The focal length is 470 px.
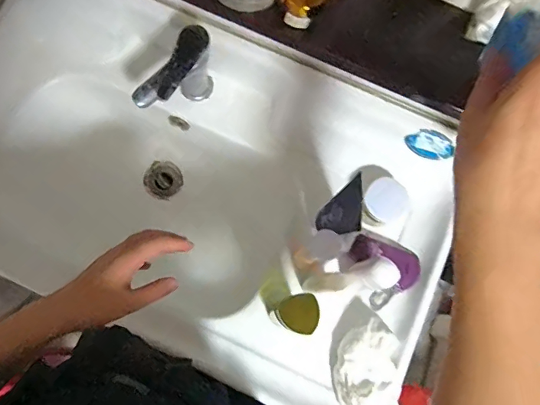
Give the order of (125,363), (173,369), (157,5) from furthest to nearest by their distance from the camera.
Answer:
(157,5) → (173,369) → (125,363)

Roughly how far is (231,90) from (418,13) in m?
0.34

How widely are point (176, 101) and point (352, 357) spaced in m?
0.48

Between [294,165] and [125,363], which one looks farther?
[294,165]

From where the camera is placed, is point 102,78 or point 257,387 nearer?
point 257,387

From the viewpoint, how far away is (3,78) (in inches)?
27.49

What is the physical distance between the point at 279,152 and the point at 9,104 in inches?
17.37

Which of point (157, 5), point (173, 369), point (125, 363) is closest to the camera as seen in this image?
point (125, 363)

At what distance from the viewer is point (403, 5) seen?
0.51 metres

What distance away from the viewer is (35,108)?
71.7 centimetres

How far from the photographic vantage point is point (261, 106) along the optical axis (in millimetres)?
769

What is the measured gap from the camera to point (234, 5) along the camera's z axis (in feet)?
1.53

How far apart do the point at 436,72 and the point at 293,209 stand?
0.31 m

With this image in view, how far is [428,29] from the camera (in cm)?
51.4

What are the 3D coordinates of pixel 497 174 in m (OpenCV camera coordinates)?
(0.142, -0.017, 0.315)

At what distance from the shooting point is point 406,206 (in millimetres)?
743

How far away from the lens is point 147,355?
1.646 ft

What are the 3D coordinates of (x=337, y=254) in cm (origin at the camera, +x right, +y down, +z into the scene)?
(9.6, 7.7, 70.4)

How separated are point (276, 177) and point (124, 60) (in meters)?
0.32

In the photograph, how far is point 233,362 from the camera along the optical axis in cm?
64.8

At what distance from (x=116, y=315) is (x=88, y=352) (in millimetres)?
43

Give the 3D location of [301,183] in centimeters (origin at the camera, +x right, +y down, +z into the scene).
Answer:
(4.6, -3.0, 75.9)

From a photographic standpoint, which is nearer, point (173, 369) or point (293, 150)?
point (173, 369)
